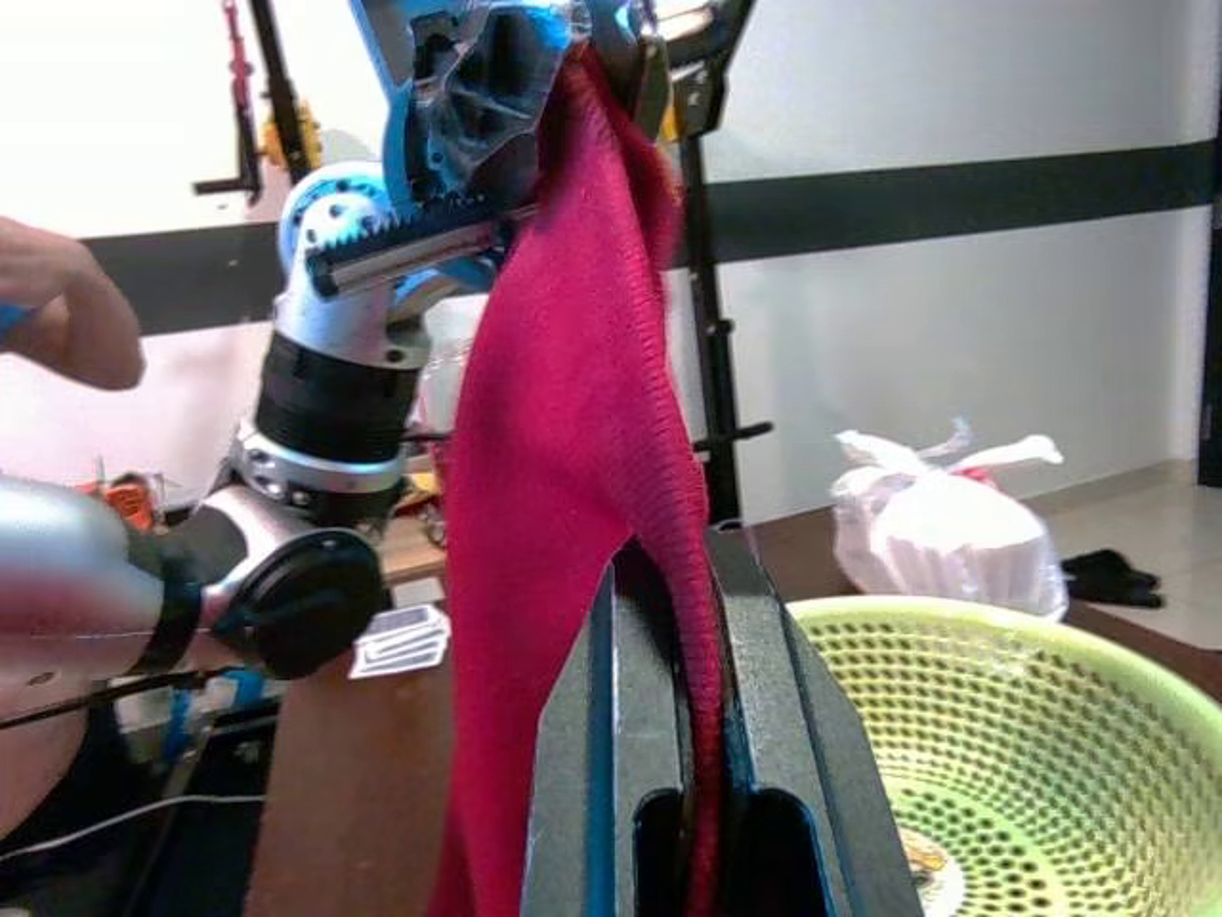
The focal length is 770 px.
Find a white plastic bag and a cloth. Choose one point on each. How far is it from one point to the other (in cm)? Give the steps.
White plastic bag: at (923, 530), depth ≈ 63.2 cm
Cloth: at (569, 453), depth ≈ 10.9 cm
Difference in the image plane ≈ 27.9 cm
Depth difference = 63.2 - 10.9 = 52.3 cm
Distance = sqrt(difference in the image plane^2 + depth difference^2) = sqrt(27.9^2 + 52.3^2) = 59.3 cm
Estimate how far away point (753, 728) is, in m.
0.066
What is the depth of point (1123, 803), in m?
0.386
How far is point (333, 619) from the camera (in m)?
0.309
